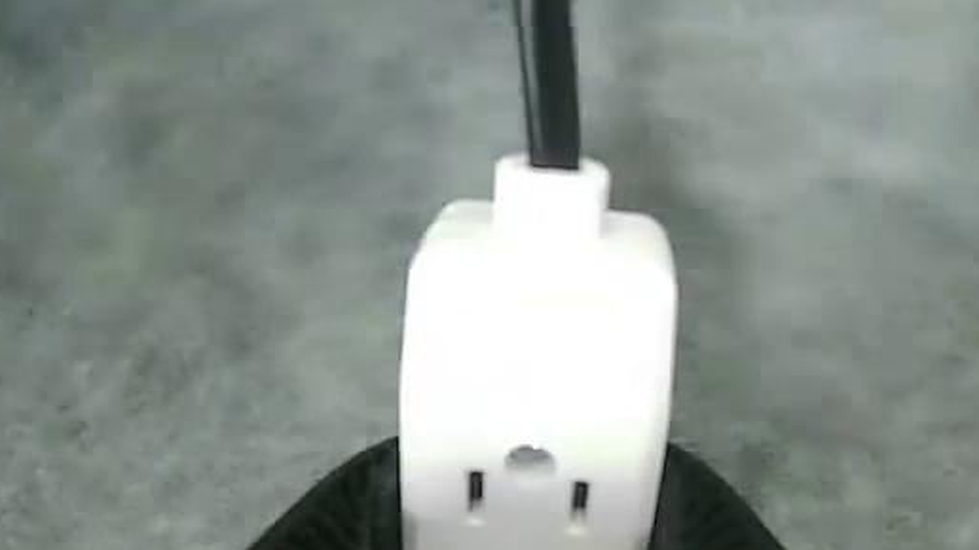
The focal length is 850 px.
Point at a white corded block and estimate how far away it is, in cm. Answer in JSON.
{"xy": [541, 296], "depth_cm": 9.4}
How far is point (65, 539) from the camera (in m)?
0.130
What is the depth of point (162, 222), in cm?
11.0
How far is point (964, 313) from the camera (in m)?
0.116
